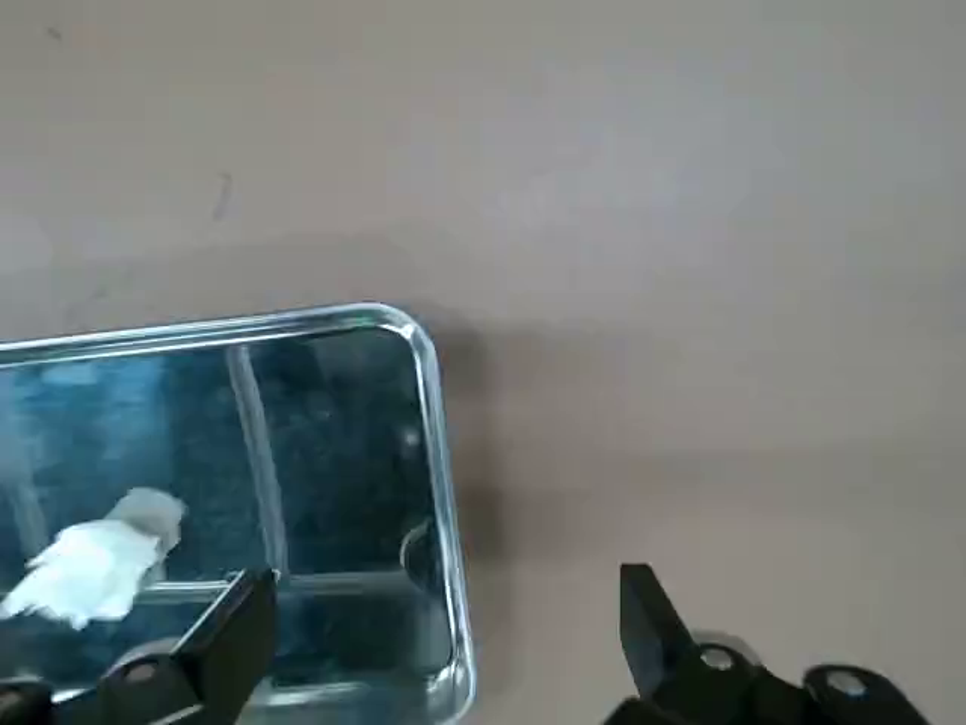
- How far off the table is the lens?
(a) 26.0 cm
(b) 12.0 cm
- (a) 26.0 cm
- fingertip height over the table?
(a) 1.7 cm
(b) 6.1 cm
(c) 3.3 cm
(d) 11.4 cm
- (d) 11.4 cm
